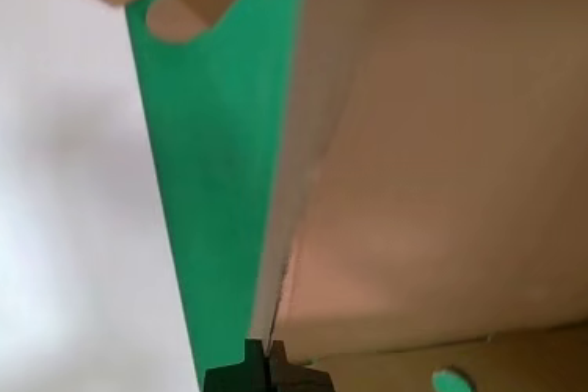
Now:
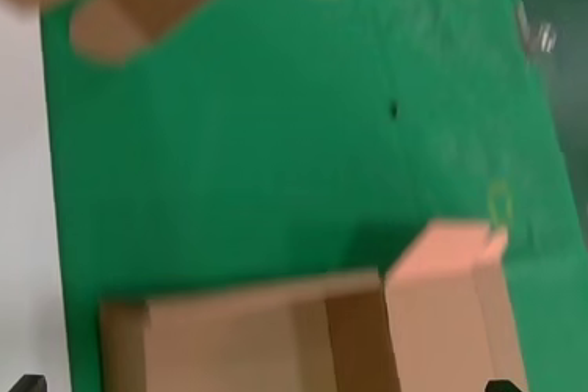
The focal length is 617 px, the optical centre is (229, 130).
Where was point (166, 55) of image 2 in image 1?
[220, 37]
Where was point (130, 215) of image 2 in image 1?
[206, 153]
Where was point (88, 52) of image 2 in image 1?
[161, 33]
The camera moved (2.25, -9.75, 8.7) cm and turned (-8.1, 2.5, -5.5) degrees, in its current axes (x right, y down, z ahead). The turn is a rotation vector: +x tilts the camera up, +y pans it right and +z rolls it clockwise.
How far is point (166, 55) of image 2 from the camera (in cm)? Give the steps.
Match in image 1: (220, 37)
Lens distortion: small
Without the rotation = (220, 37) rotated by (8.1, -2.5, 5.5) degrees = (206, -57)
Shift in y = -57 − 55 = -112 px
Pixels from centre = -57 − 130 = -187 px
Depth = (focal length × move down − pixels from centre × move ahead) / shift = (617 × (-9.75) − (-187) × 8.7) / (-112) = (-6015.75 − (-1626.9)) / (-112) = -4388.85 / (-112) = 39.2 cm
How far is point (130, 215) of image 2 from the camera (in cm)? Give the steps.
Match in image 1: (206, 153)
Lens distortion: small
Without the rotation = (206, 153) rotated by (8.1, -2.5, 5.5) degrees = (181, 62)
Shift in y = 62 − 215 = -153 px
Pixels from centre = 62 − 130 = -68 px
Depth = (focal length × move down − pixels from centre × move ahead) / shift = (617 × (-9.75) − (-68) × 8.7) / (-153) = (-6015.75 − (-591.6)) / (-153) = -5424.15 / (-153) = 35.5 cm
